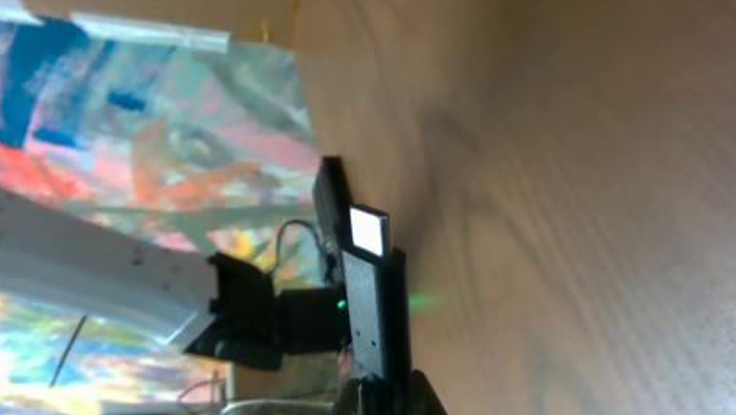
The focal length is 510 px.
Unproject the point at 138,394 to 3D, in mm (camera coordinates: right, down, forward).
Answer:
(-732, 596, 1577)

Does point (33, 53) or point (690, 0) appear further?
point (33, 53)

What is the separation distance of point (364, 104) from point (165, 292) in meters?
0.27

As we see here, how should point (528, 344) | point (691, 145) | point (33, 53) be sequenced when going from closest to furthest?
point (691, 145) → point (528, 344) → point (33, 53)

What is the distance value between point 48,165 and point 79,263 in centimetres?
76.5

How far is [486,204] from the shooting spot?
31.4cm

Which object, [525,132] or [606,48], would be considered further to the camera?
[525,132]

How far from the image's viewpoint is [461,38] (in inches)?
13.67

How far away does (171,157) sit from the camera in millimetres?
1015

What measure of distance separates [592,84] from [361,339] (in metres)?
0.20

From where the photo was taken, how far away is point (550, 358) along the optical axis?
10.05 inches

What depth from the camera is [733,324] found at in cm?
17.2

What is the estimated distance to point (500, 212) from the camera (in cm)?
30.0

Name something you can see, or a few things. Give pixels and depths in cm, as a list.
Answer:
- colourful printed sheet [111,126]: 93.7 cm

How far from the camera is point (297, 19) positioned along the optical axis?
2.693ft

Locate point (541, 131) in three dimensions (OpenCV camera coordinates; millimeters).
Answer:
(92, -40, 269)

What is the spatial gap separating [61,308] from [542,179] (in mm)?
321

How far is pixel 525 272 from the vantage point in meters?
0.28
